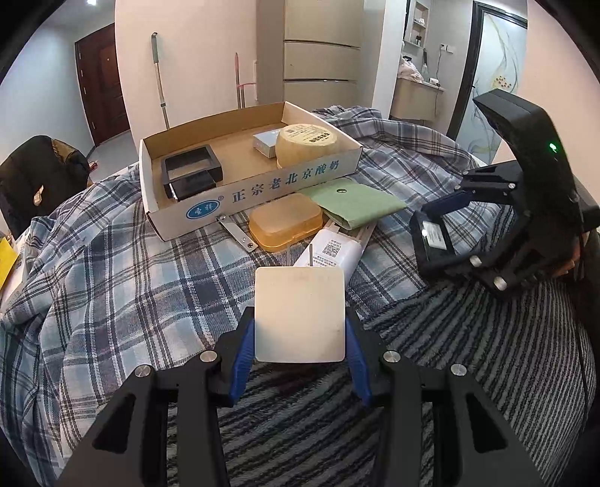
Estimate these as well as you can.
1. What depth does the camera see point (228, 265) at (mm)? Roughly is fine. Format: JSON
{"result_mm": 174}
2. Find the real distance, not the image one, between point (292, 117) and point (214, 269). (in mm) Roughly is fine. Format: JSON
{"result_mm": 281}
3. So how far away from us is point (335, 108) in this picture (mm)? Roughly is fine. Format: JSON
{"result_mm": 439}
